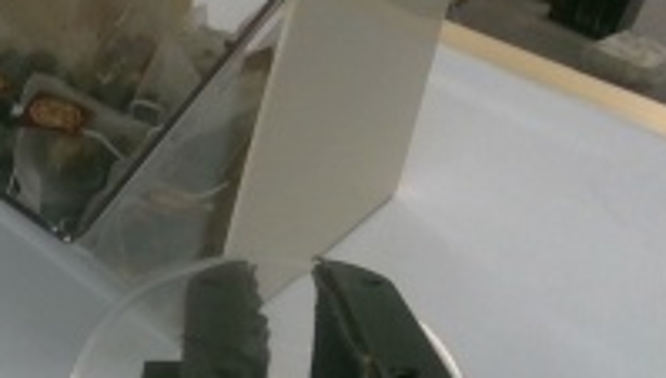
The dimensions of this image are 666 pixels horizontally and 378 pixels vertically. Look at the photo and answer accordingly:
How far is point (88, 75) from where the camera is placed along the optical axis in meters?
0.259

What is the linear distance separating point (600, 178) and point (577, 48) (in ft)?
5.776

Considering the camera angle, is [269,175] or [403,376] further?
[269,175]

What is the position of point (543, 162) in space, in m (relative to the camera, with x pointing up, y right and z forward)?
(0.011, 0.097, 0.365)

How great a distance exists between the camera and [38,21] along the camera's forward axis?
0.831ft

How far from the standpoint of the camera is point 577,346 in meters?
0.274

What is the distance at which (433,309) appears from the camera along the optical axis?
27.6cm

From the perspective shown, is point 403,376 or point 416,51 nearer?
point 403,376

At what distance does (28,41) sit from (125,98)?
4.0 cm

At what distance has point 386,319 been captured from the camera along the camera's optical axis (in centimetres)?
9.3

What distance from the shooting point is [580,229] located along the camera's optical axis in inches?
12.95

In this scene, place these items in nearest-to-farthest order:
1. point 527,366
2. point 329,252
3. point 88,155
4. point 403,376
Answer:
point 403,376
point 88,155
point 527,366
point 329,252

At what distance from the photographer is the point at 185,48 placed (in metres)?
0.245

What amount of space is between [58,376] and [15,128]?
0.265 ft

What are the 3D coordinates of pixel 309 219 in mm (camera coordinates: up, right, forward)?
(-11, -9, 260)

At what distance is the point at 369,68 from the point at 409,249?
86mm

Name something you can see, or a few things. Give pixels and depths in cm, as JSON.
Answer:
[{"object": "box", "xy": [45, 105], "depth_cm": 22.1}]

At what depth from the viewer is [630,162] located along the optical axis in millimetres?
375
